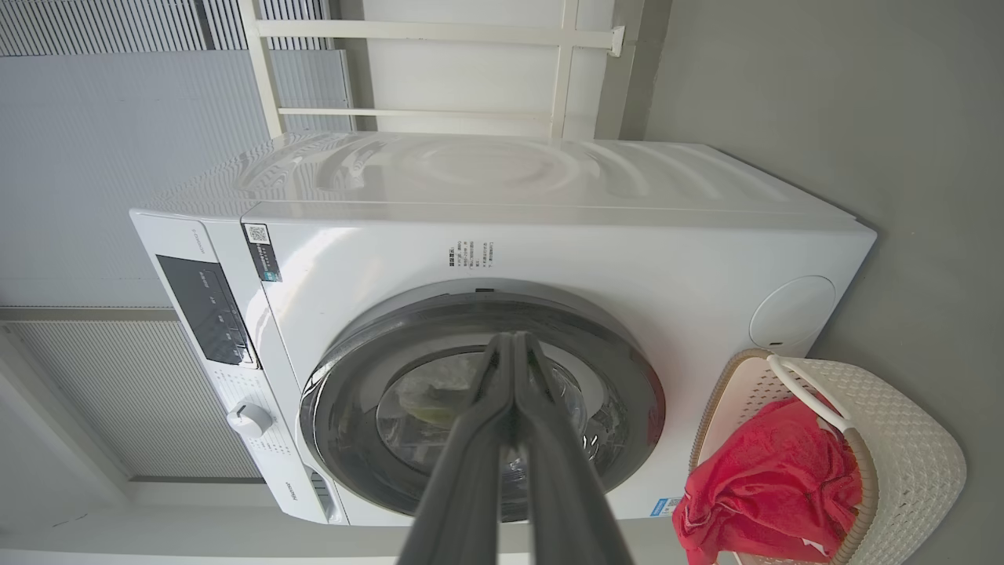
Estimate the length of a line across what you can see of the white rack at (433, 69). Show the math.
Physical size ≈ 70.3 cm
Endpoints: (253, 69), (570, 69)
Size in the image = 570 - 253 = 317 px
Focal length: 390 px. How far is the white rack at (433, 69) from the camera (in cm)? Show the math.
Distance = focal length * physical size / size in the image = 390 * 70.3 / 317 = 86.5 cm
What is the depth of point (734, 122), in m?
0.64
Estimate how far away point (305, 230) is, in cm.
35.5
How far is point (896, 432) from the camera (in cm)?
30.2
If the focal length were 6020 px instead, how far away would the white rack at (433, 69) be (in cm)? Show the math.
Distance = focal length * physical size / size in the image = 6020 * 70.3 / 317 = 1335.0 cm
